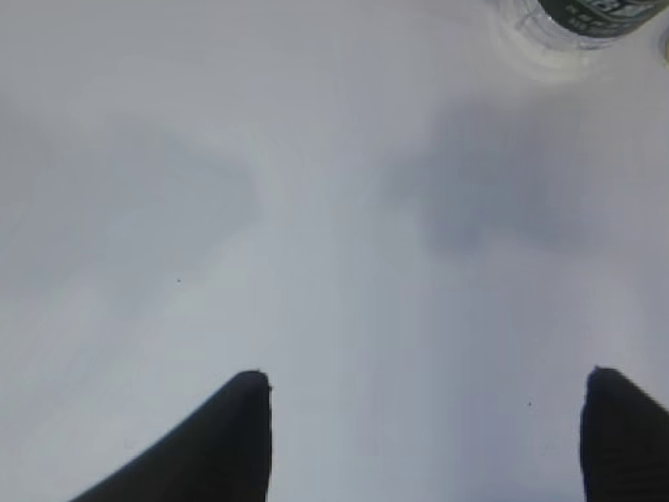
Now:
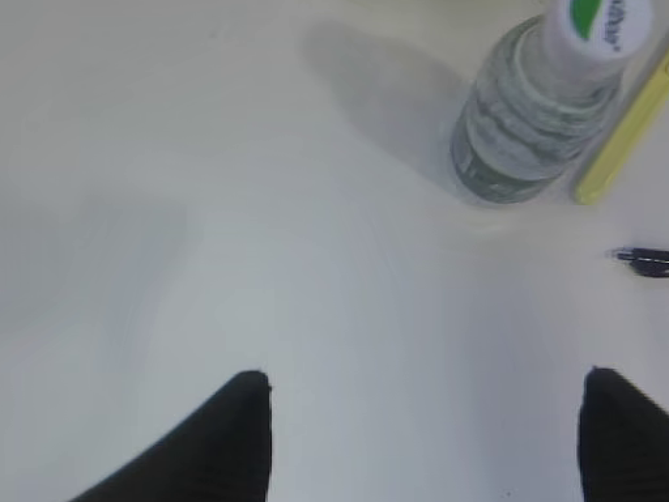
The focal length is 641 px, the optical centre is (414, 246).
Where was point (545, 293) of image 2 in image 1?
[612, 171]
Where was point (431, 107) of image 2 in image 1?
out of view
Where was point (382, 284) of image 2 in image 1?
[411, 128]
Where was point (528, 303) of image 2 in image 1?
[589, 180]
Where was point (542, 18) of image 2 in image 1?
out of view
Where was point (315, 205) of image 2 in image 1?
[337, 11]
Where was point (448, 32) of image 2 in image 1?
out of view
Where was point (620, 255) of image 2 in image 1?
out of view
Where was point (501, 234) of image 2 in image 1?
[569, 88]
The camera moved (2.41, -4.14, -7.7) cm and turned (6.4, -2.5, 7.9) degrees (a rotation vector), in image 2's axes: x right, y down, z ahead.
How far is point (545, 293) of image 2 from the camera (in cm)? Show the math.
Same point in image 1: (612, 171)
Lens distortion: small
With the camera's turn undone = (612, 171) rotated by (-6.4, 2.5, -7.9) degrees = (634, 214)
Disparity in x = 634 - 545 = 89 px
Pixels from centre = 634 - 414 = 220 px
Depth = (focal length * move right - pixels from centre * move ahead) / disparity = (641 * 2.41 - 220 * (-7.7)) / 89 = (1544.81 - (-1694)) / 89 = 3238.81 / 89 = 36.4 cm
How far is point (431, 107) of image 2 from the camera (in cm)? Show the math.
Same point in image 1: out of view, so can't triangulate
Depth by eye ≈ 37.8 cm
